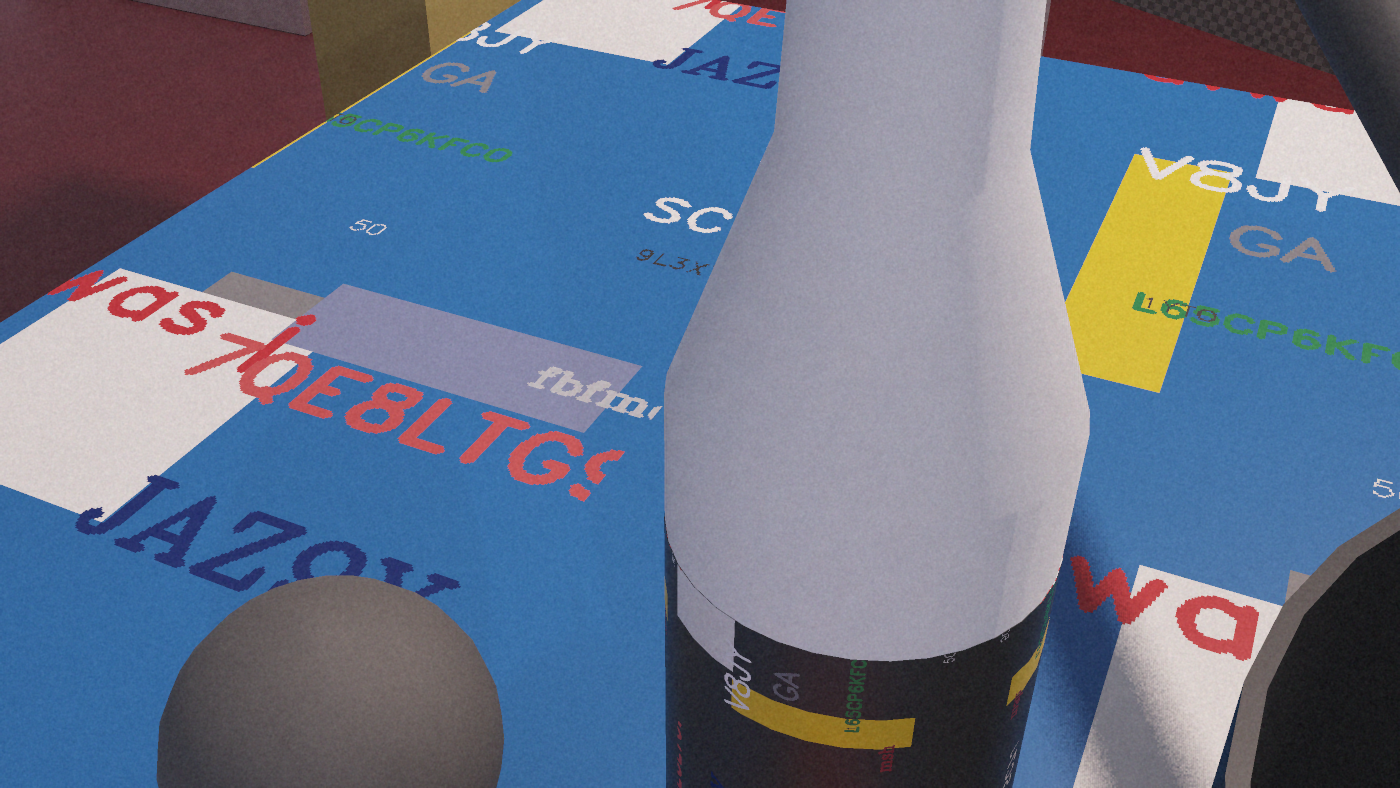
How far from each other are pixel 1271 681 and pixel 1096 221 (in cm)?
36.3

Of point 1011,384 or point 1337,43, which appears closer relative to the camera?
point 1011,384

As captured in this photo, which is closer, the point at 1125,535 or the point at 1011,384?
the point at 1011,384

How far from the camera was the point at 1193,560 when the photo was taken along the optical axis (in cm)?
37.2

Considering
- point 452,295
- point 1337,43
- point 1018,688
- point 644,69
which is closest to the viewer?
point 1018,688

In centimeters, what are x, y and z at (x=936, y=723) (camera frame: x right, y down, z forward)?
(3.3, 4.7, 19.5)

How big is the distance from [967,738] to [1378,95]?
19.2cm

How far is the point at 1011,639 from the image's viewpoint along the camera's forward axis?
0.634 ft

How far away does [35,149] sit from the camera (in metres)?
2.532

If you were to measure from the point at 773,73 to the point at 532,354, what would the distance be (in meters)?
0.247

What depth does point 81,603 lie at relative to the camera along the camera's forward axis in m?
0.355

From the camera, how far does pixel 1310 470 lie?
1.324ft

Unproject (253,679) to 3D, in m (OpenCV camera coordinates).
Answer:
(-0.081, 0.052, 0.250)

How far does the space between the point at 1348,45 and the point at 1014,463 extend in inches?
8.00

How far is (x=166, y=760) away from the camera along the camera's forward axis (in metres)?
0.256

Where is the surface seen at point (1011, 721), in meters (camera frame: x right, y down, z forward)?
(0.047, 0.049, 0.208)

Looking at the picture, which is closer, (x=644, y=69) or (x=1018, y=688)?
(x=1018, y=688)

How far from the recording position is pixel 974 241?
164 mm

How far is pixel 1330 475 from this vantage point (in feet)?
1.318

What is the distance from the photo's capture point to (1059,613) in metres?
0.355

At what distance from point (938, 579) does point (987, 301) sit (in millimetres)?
37

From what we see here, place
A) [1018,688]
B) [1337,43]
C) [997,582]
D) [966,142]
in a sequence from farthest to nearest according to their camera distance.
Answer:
[1337,43]
[1018,688]
[997,582]
[966,142]

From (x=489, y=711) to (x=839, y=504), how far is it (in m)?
0.124
